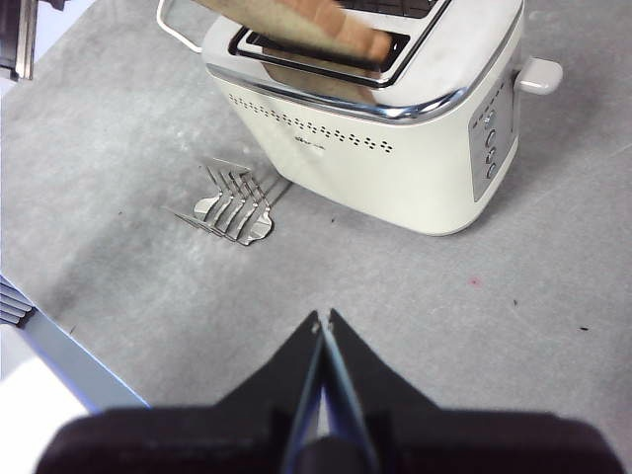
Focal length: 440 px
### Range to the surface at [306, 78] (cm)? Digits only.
32.5

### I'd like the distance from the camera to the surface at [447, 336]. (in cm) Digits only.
38.5

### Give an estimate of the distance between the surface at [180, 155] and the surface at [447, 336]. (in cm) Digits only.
42.6

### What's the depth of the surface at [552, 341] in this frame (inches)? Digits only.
14.1

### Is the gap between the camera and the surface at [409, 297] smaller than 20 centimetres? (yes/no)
No

